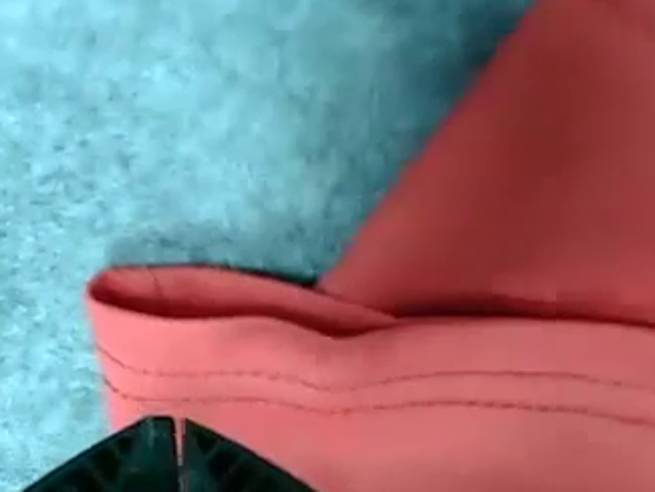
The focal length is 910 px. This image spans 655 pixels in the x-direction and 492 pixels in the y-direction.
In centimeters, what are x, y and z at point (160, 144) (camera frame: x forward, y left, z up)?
(13.6, 2.5, 1.5)

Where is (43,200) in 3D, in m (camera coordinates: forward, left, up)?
(0.140, 0.044, 0.007)

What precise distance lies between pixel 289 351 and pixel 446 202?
0.122 ft

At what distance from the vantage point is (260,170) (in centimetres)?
14.1

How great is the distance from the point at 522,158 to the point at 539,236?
0.60 inches

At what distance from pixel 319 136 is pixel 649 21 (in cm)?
4.6

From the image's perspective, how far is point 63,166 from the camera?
0.449 feet

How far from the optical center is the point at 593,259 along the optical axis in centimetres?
15.4

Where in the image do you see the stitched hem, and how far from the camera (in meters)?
[196,327], 0.155 meters

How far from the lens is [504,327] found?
160mm

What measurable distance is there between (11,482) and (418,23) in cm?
12.2

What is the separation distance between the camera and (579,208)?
5.82 inches

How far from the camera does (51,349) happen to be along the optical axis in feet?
0.52

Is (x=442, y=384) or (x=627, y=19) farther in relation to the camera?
(x=442, y=384)

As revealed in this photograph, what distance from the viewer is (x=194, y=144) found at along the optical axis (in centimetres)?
13.7

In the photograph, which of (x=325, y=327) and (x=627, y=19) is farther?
(x=325, y=327)

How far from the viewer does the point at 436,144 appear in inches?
5.50

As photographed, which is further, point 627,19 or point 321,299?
point 321,299
